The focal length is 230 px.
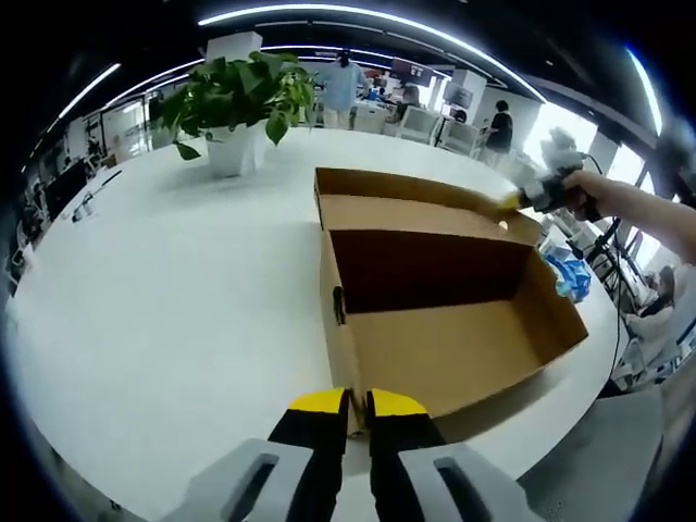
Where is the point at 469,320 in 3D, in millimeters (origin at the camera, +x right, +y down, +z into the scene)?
(135, 44, 255)

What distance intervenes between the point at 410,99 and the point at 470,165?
6.463 ft

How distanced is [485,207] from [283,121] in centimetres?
39.8

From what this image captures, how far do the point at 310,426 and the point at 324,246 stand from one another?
143 millimetres

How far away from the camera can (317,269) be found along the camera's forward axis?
28.0 cm

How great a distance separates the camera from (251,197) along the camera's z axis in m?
0.371

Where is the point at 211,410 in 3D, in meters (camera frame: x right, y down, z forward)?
(-0.130, 0.111, 0.148)

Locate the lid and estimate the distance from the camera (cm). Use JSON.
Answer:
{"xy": [413, 201], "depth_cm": 33.5}

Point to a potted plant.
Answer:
(234, 103)

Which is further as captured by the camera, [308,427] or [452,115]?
[452,115]

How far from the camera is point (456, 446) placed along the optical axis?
0.181 feet

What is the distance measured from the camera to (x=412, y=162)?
661 millimetres

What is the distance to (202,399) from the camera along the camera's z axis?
152 millimetres

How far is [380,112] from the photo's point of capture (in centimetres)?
233.0

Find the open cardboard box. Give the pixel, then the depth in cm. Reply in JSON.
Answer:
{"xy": [435, 315], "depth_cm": 25.1}

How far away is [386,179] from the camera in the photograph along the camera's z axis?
30.8 centimetres

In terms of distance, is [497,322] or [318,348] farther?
[497,322]

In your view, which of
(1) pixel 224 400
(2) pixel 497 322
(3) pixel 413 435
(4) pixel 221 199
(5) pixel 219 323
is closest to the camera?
(3) pixel 413 435

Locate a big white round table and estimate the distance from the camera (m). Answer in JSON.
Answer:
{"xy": [163, 305], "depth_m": 0.201}

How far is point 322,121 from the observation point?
2197mm

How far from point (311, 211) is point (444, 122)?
3.284 meters
